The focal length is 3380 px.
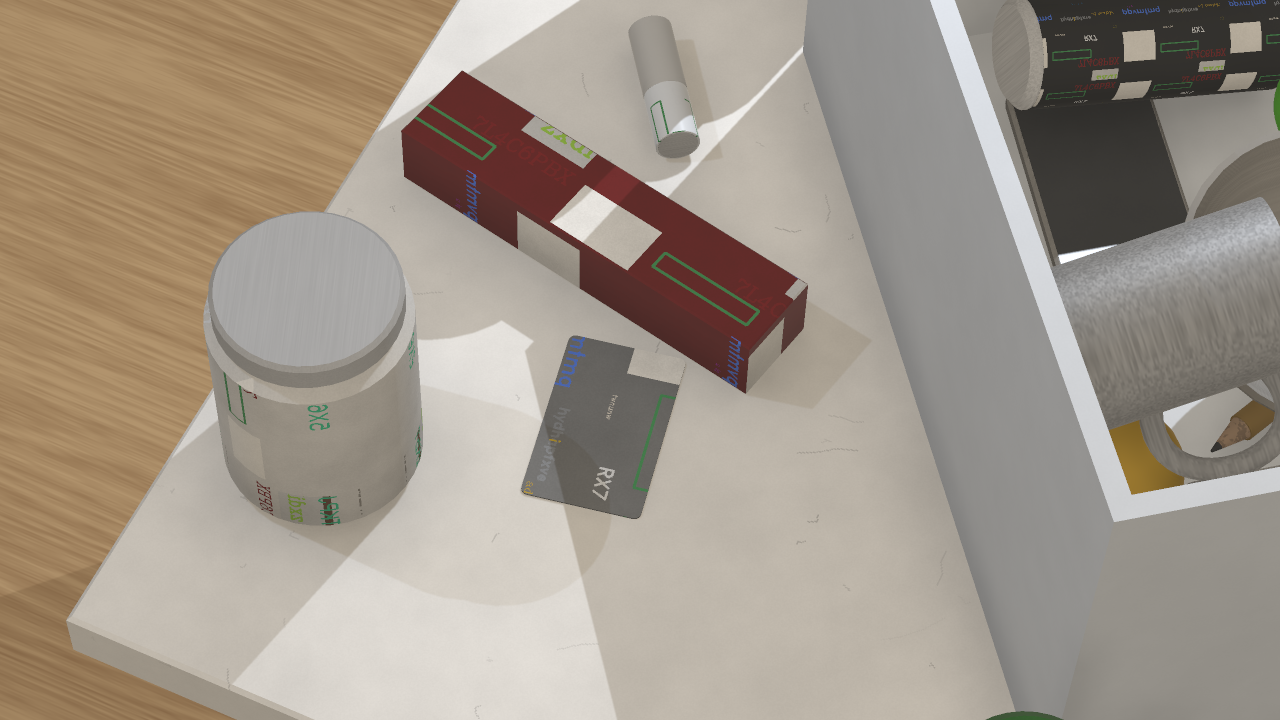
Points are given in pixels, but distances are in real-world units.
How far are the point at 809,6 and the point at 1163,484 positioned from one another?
301 mm

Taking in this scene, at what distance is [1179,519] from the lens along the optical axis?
122.6 cm

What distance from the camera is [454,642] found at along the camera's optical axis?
1.43 metres

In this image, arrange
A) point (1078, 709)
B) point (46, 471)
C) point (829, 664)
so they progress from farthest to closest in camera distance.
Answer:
point (46, 471)
point (829, 664)
point (1078, 709)

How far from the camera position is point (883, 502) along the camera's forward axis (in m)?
1.48

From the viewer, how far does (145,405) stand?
2.21 metres

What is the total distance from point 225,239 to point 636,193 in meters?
0.82

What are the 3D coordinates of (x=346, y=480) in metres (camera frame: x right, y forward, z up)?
(-0.124, 1.430, -0.051)

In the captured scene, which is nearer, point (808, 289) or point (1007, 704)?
point (1007, 704)

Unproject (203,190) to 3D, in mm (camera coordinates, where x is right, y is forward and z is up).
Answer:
(-298, 2310, 116)

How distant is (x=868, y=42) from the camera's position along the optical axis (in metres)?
1.47

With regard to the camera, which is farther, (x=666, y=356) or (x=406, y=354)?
(x=666, y=356)

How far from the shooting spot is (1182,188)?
1569 mm

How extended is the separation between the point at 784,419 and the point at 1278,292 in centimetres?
24.4

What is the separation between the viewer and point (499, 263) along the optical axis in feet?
5.06

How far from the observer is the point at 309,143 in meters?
2.33

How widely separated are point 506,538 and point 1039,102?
1.049 feet
